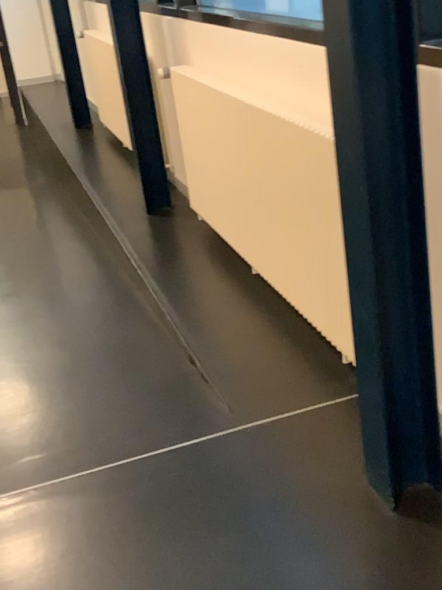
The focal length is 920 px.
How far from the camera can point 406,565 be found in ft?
7.01

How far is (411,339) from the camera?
2.17 m

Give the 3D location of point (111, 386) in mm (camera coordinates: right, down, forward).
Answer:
(-389, 328, 3338)

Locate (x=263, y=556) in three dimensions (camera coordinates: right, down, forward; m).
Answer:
(0.10, 0.63, 2.25)

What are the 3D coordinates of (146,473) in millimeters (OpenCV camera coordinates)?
(-214, 515, 2694)

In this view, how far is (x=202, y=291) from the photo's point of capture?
13.2ft

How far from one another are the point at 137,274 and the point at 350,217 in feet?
8.19

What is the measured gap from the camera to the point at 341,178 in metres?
2.12

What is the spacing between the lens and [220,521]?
241 centimetres

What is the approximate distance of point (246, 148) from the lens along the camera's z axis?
359 cm

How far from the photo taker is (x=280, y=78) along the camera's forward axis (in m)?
3.21

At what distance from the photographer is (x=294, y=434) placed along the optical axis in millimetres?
2773

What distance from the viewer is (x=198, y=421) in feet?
9.70
